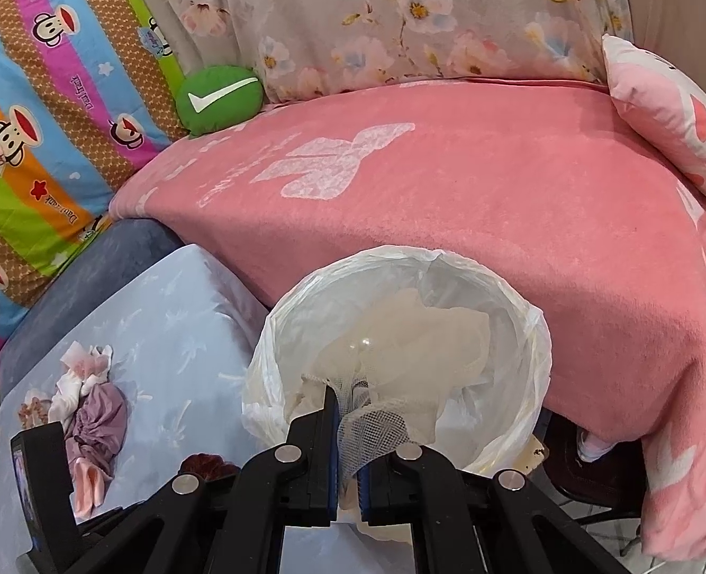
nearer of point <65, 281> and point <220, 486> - point <220, 486>
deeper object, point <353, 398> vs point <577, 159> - point <577, 159>
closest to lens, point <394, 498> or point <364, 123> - point <394, 498>
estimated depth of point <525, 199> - 313 mm
